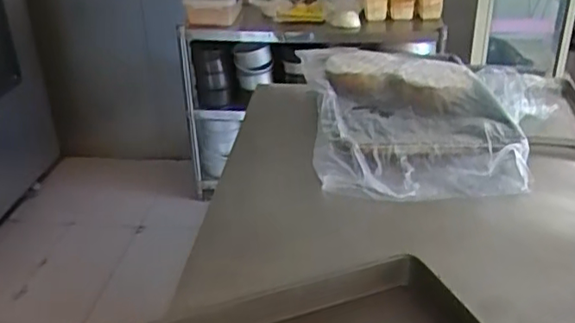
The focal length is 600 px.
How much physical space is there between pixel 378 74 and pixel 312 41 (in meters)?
0.88

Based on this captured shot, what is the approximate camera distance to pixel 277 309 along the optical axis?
2.993 feet

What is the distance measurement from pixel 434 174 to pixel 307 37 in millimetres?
1375

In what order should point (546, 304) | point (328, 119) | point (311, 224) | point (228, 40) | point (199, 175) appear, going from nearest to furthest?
point (546, 304) < point (311, 224) < point (328, 119) < point (228, 40) < point (199, 175)

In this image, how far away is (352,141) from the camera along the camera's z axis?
1.29 meters

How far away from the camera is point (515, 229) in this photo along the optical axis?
1.11 meters

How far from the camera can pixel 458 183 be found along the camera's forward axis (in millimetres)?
1229

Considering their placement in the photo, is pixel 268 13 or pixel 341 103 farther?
pixel 268 13

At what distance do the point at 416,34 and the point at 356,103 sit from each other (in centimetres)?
104.8

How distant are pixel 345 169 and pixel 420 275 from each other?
35.8 centimetres

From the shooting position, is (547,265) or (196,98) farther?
(196,98)

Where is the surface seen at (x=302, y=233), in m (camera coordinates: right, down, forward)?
(0.032, 0.150, 1.258)

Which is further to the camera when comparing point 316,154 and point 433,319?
point 316,154

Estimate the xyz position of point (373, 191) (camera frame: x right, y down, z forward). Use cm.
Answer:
(17.1, 5.9, 120.0)

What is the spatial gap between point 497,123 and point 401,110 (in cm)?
24.7

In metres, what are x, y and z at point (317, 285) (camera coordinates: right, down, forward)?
(0.046, 0.193, 0.940)

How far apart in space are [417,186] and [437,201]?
5.0 centimetres

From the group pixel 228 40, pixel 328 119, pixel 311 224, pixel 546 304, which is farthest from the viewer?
pixel 228 40

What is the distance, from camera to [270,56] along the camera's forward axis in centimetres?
249.1

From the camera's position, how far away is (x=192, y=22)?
236.9 cm

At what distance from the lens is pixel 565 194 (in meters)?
1.21

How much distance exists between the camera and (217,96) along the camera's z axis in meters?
2.69

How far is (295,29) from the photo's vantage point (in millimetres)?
2509
